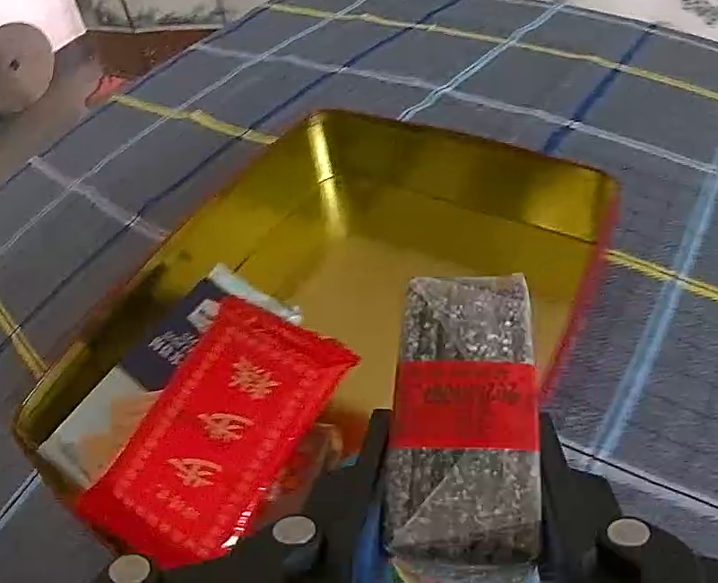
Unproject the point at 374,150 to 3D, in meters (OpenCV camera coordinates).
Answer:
(0.007, -0.079, 0.303)

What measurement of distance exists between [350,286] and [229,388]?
101 mm

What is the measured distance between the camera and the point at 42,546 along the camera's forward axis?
206 millimetres

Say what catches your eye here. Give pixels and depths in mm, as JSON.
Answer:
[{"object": "speckled bar", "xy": [465, 405], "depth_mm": 98}]

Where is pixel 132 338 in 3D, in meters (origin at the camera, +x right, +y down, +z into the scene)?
(-0.106, 0.022, 0.240)

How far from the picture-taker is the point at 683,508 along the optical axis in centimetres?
17.0

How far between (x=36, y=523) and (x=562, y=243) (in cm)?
30.0

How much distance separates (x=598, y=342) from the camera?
228 mm

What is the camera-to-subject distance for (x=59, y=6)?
7.978 feet

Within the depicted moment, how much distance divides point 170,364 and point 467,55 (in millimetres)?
359

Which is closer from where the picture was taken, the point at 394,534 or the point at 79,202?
the point at 394,534

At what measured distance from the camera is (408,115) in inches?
14.88

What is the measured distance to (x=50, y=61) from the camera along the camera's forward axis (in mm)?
2385

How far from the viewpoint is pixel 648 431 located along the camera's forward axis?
0.639ft

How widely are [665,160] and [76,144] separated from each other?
49.0 centimetres

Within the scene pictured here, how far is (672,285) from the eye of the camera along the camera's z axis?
9.42 inches

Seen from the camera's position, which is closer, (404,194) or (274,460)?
(274,460)

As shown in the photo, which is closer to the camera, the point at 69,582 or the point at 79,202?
the point at 69,582
